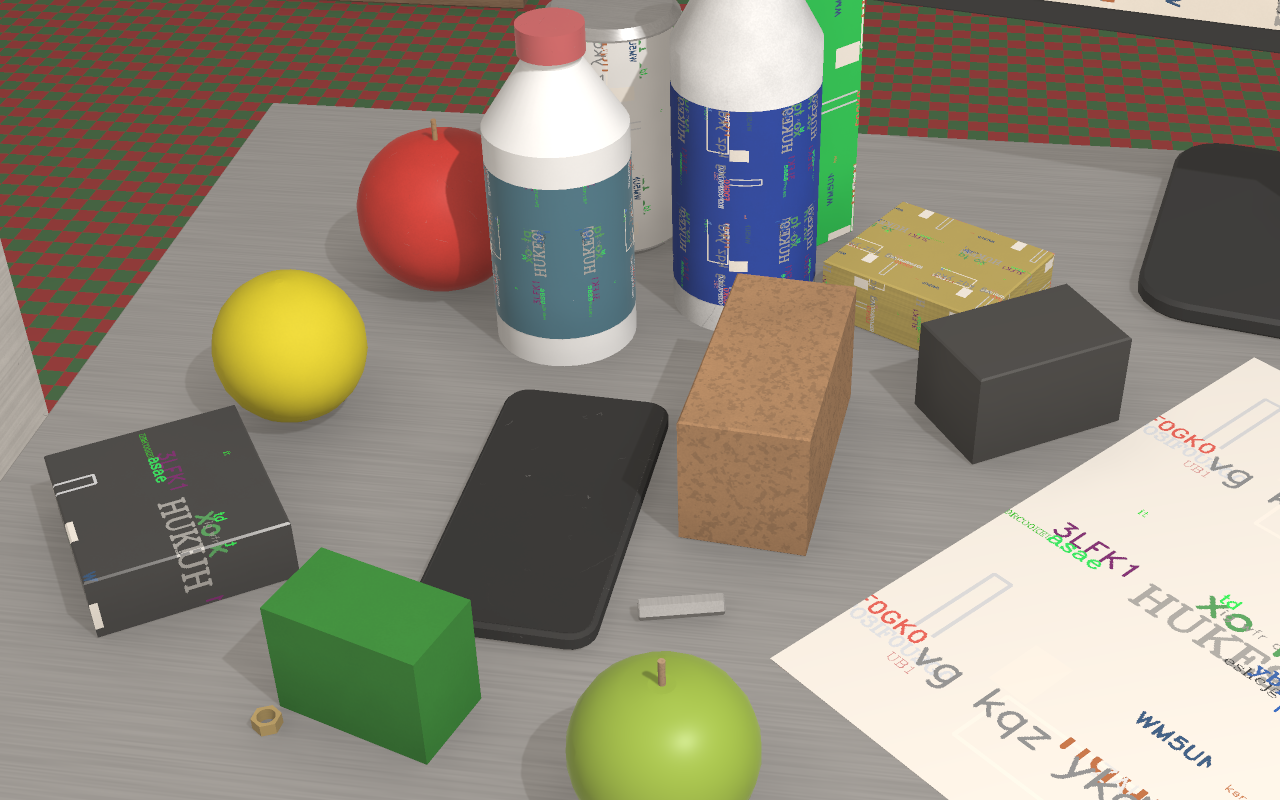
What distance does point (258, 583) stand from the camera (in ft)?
2.274

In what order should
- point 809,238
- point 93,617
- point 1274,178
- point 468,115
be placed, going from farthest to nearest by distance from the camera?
1. point 468,115
2. point 1274,178
3. point 809,238
4. point 93,617

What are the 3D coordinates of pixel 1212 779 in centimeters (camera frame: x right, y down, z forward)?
(19.5, 12.9, 60.4)

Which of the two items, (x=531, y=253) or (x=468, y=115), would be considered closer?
(x=531, y=253)

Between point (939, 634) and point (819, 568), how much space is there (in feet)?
0.187

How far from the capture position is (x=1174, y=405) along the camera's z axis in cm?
77.7

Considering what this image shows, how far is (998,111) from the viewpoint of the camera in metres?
3.036

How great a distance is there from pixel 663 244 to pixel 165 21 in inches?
109.20

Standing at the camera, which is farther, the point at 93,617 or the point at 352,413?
the point at 352,413

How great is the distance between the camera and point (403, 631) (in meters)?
0.604

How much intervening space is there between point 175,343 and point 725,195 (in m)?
0.269

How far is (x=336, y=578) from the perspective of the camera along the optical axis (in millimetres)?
627

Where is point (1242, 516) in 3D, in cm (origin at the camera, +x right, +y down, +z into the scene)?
(24.3, 4.7, 71.5)

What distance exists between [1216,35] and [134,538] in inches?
21.08

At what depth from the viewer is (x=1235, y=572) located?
27.10 inches

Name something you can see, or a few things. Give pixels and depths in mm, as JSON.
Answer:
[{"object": "box", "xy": [766, 414], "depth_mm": 681}, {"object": "nut", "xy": [265, 715], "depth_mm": 637}]

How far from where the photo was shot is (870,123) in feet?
9.883

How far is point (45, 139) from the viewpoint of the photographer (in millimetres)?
3042
